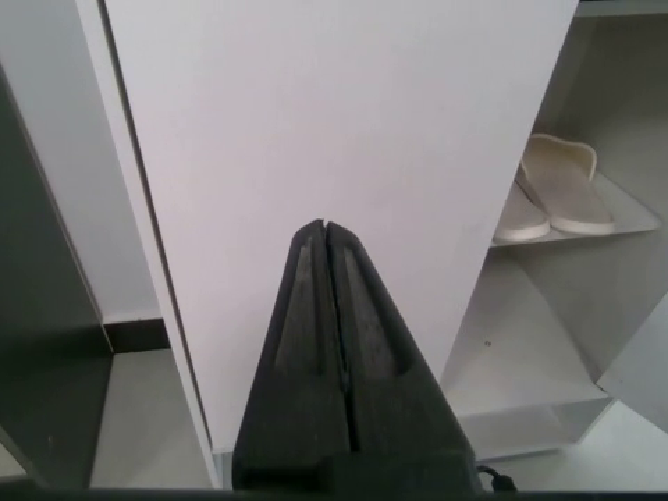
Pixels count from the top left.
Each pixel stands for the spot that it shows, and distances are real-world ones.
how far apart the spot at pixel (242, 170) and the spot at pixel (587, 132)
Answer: About 49.3 cm apart.
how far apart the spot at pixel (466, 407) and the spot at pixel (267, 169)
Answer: About 42.5 cm apart.
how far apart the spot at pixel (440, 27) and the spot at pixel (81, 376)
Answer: About 60.4 cm apart.
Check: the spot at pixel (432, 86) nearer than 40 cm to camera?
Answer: yes
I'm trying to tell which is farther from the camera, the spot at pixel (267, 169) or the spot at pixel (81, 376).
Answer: The spot at pixel (81, 376), it's more distant.
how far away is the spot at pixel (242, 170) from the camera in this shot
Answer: Roughly 27.3 cm from the viewpoint.
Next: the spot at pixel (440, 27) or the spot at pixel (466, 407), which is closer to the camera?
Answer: I'd say the spot at pixel (440, 27).
